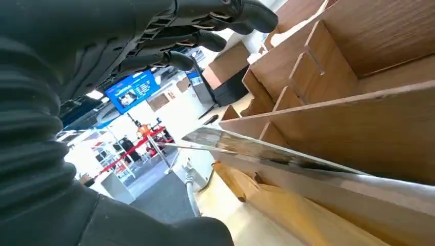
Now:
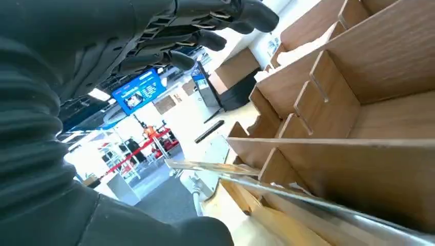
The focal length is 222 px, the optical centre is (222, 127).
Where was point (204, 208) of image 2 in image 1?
[198, 199]
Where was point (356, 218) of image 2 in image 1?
[359, 176]
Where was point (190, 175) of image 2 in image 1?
[183, 164]
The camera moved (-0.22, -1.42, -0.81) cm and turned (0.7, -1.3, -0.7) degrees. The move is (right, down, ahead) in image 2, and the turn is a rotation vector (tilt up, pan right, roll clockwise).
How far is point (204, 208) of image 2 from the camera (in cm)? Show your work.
Match in image 1: (198, 199)
Lens distortion: small
Without the rotation = (198, 199) rotated by (-0.7, 1.3, 0.7) degrees = (202, 202)
Shift in y = 202 - 208 = -6 px, too small to triangulate
Depth ~ 33.6 cm
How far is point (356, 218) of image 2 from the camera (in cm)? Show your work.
Match in image 1: (359, 176)
Lens distortion: small
Without the rotation = (359, 176) rotated by (-0.7, 1.3, 0.7) degrees = (366, 181)
Shift in y = 181 - 218 = -37 px
Pixels from centre = 181 - 127 = 54 px
Depth = (focal length * move down - pixels from centre * move ahead) / shift = (222 * (-1.42) - 54 * (-0.81)) / (-37) = (-315.24 - (-43.74)) / (-37) = -271.5 / (-37) = 7.3 cm
